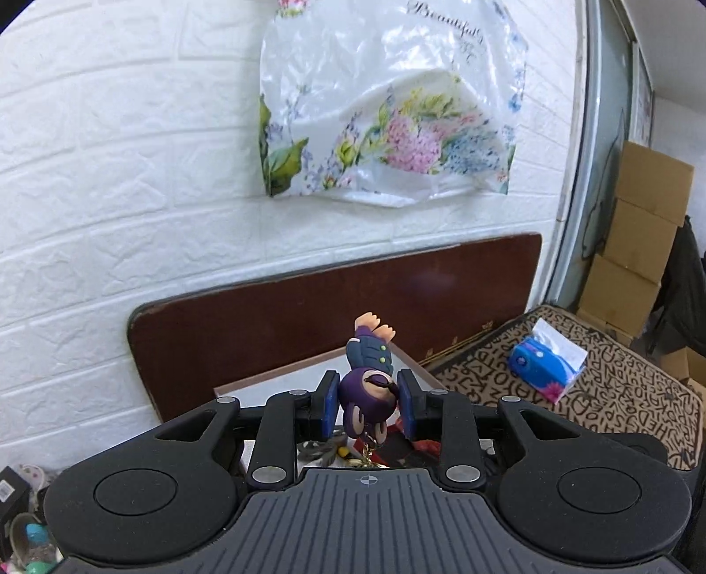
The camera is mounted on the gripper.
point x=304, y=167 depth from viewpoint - 11.5 inches
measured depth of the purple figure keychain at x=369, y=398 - 4.8 inches
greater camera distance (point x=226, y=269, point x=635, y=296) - Point x=635, y=296
